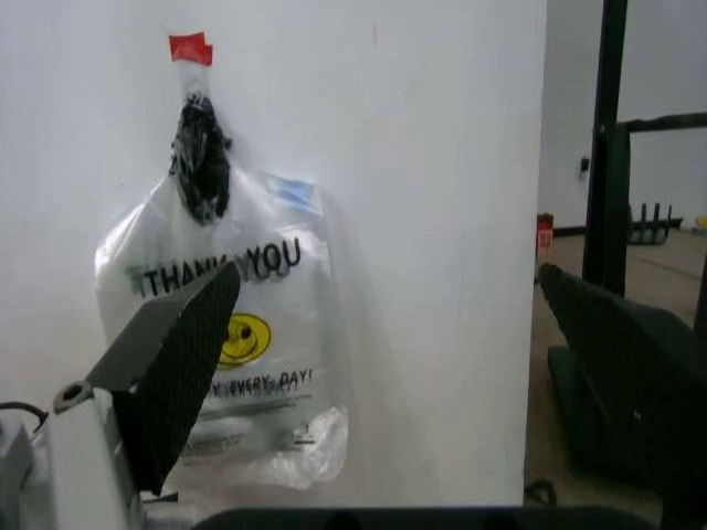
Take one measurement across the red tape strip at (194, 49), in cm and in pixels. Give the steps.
True size ≈ 5.9 cm
Edges: (170, 49), (212, 49)
Size in pixels = 212 - 170 = 42 px
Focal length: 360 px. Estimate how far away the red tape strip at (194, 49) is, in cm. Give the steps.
Distance from the camera = focal length * true size / size in pixels = 360 * 5.9 / 42 = 50.6 cm
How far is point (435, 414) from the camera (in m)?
0.616
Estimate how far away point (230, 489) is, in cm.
56.3
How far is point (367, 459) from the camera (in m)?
0.626
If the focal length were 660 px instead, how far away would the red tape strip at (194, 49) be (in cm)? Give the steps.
Distance from the camera = focal length * true size / size in pixels = 660 * 5.9 / 42 = 92.7 cm
